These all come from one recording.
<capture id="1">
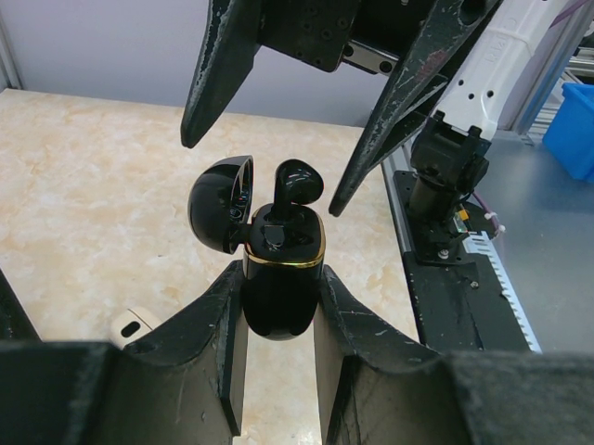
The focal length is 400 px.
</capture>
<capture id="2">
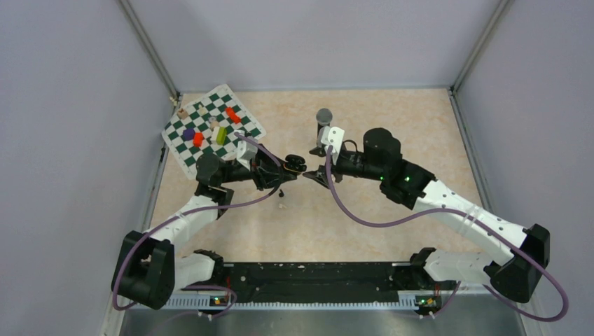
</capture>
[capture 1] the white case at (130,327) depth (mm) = 379
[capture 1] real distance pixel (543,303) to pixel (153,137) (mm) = 618
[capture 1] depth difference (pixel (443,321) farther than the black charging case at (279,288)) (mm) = 354
